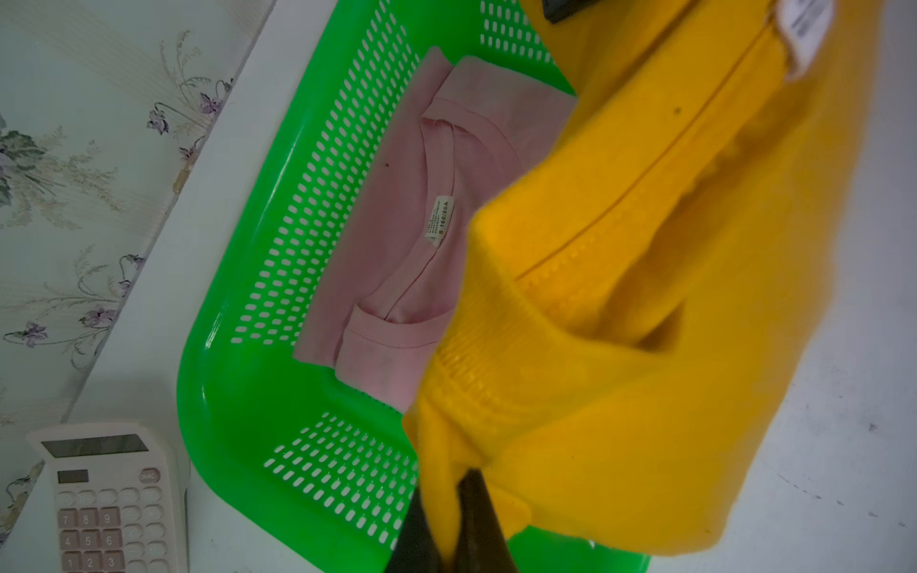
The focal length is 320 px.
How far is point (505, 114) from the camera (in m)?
0.26
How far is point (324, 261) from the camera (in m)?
0.25
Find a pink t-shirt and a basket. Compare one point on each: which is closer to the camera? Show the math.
Pink t-shirt: pixel (397, 224), depth ≈ 26.3 cm
Basket: pixel (223, 396), depth ≈ 20.0 cm
Depths: 20.0 < 26.3
Answer: basket
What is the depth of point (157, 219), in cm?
34.3
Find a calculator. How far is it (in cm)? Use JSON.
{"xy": [108, 501], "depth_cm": 26.5}
